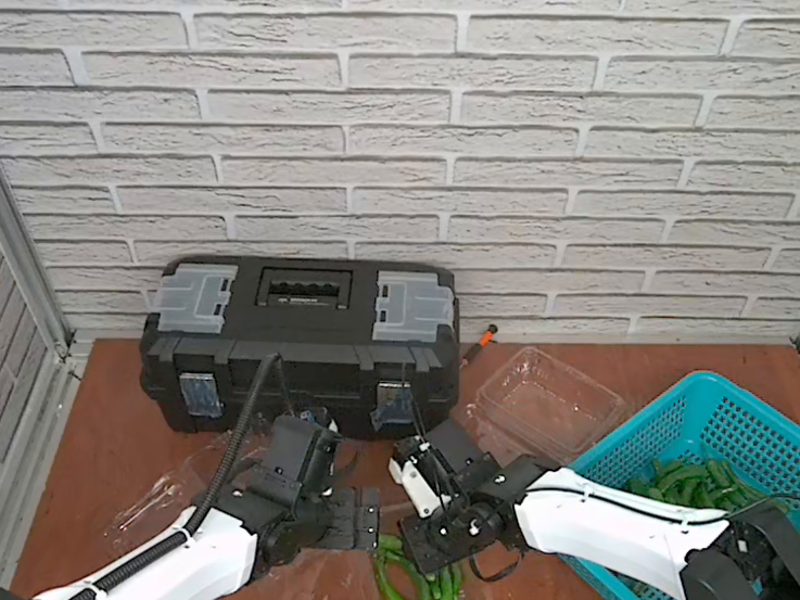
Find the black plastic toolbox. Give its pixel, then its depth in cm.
(230, 339), 98.8 cm
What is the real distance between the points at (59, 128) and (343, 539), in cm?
64.8
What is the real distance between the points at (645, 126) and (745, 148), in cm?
14.3
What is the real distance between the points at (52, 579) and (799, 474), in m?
0.950
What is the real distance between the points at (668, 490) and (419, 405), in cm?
34.2
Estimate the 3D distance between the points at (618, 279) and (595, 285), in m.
0.035
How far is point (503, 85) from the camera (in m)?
0.956
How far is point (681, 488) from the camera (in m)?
1.042
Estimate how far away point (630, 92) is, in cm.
96.4
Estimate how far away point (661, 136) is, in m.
1.015
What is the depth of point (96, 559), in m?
0.984
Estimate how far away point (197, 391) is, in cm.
101.4
